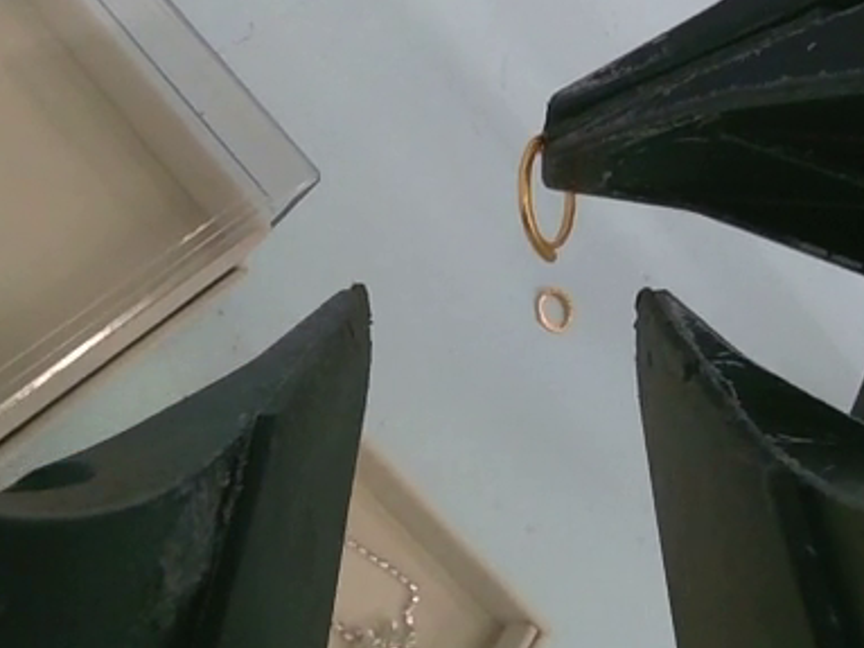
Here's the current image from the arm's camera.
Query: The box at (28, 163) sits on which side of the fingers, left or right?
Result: left
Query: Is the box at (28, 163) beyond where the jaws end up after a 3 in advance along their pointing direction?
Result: yes
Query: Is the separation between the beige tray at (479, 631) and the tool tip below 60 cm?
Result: yes
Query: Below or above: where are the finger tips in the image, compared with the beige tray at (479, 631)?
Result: above
